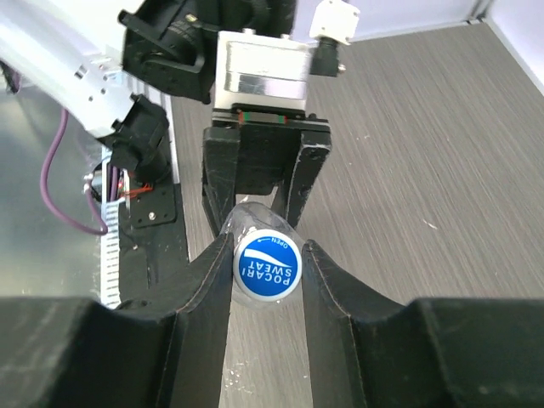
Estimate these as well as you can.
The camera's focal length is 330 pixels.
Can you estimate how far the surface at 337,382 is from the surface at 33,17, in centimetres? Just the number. 43.1
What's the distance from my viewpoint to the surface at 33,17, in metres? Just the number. 0.333
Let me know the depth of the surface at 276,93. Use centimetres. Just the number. 16.4
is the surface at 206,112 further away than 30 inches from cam no
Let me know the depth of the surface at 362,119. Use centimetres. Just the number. 59.7
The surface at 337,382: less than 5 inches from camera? yes
